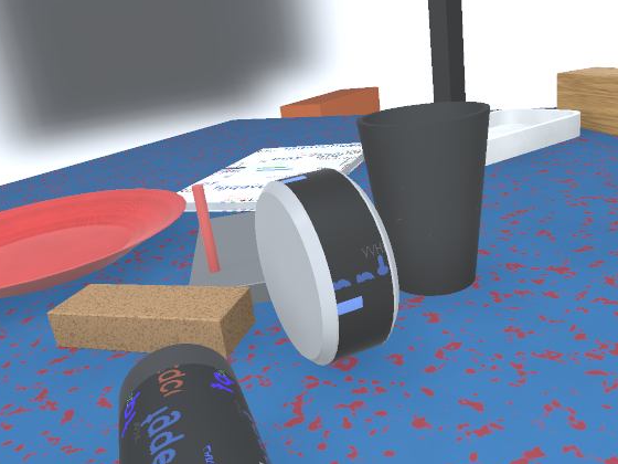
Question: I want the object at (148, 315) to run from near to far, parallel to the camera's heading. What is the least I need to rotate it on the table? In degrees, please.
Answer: 69

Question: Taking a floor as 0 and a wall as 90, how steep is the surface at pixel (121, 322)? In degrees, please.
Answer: 88

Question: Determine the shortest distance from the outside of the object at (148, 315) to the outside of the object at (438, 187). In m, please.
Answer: 0.079

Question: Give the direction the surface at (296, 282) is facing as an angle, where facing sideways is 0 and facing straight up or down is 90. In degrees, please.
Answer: 0

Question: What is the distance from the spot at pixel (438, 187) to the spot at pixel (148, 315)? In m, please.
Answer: 0.158

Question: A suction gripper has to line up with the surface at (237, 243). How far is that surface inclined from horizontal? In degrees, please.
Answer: 0

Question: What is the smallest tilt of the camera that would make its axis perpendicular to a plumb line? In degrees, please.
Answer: 19

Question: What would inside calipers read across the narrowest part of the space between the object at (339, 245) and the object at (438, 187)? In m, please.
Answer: 0.033

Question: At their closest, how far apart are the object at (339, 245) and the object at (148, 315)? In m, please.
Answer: 0.013

